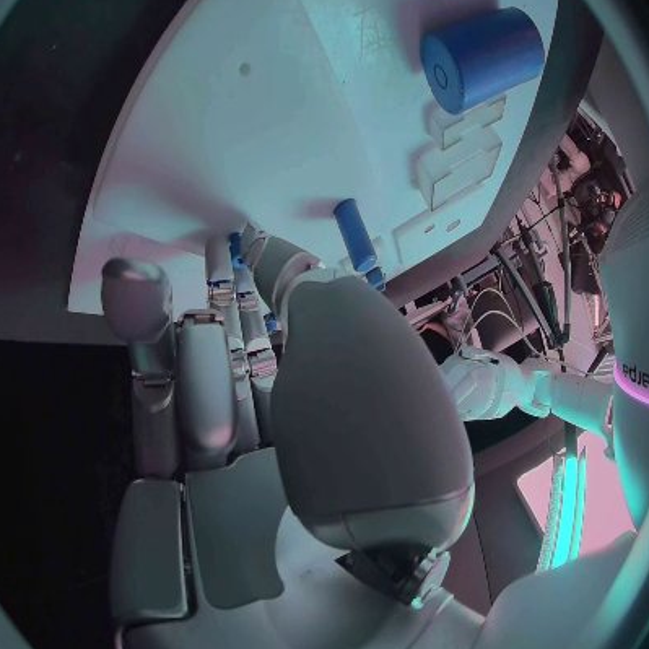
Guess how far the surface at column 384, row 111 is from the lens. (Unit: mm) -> The camera is 94 mm from the surface at column 384, row 111.
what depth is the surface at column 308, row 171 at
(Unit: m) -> Its depth is about 0.112 m.
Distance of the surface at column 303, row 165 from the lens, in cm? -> It's about 10.6 cm away.
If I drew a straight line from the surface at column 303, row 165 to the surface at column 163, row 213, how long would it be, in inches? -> Close to 3.1 in.
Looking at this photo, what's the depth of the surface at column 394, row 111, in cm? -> Its depth is about 9.5 cm.
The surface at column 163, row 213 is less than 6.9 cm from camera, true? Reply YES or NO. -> NO.
